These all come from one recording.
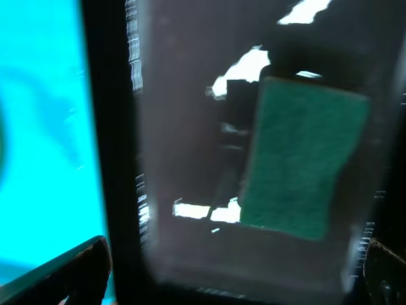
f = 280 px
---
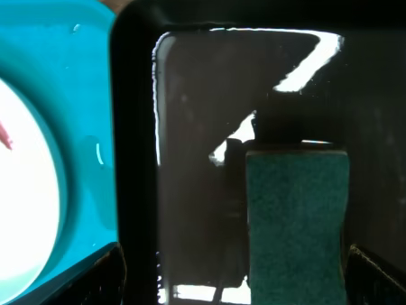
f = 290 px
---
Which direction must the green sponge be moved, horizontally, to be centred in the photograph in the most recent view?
Left

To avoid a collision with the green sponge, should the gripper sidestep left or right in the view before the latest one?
Left

